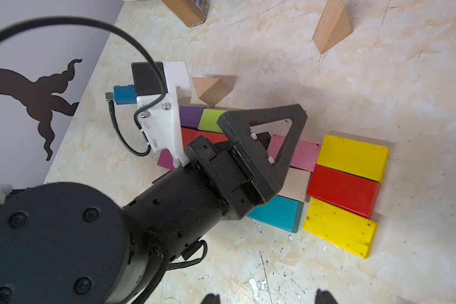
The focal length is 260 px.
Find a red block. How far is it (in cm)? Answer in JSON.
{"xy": [340, 189], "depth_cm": 24.3}
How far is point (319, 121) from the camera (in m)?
0.288
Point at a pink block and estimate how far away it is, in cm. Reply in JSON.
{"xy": [306, 149], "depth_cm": 27.0}
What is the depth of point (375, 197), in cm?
22.9
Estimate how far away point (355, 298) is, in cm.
22.7
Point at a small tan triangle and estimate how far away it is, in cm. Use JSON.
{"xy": [210, 87], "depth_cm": 34.7}
